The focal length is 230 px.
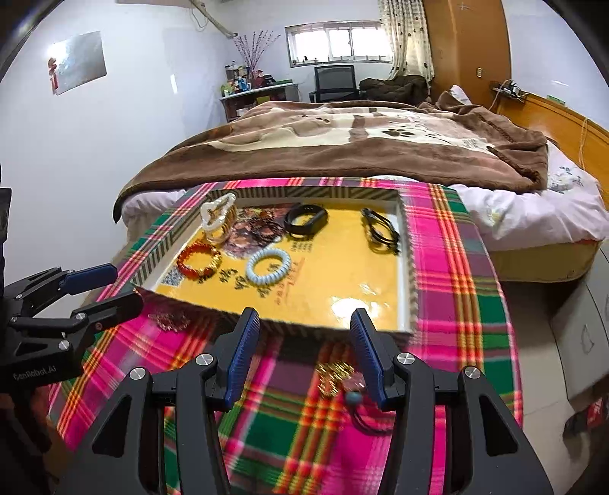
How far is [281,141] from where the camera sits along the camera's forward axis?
79.8cm

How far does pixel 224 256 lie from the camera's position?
0.305 metres

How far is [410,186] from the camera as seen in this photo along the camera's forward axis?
391mm

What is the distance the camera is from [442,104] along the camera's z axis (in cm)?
129.2

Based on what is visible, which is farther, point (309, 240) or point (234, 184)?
point (234, 184)

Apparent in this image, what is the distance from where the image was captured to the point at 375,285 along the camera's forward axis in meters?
0.240

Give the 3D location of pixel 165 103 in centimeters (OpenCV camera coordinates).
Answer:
(-108.4, -120.2, 132.6)

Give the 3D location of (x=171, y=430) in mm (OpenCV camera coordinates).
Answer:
(-120, 160, 143)

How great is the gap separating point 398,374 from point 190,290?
26.2 centimetres

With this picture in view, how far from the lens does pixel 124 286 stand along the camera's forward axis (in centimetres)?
29.2

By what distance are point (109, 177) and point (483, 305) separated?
5.727ft

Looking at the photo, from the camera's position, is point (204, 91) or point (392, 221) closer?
point (392, 221)

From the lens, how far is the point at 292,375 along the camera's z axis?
0.183 m

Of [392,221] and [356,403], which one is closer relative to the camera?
[356,403]

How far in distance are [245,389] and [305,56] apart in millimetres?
2924

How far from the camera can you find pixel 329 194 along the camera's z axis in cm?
35.3

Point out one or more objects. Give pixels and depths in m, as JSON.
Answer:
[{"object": "gold trinket", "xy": [335, 374], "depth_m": 0.175}]

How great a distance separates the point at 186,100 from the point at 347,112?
140.7cm
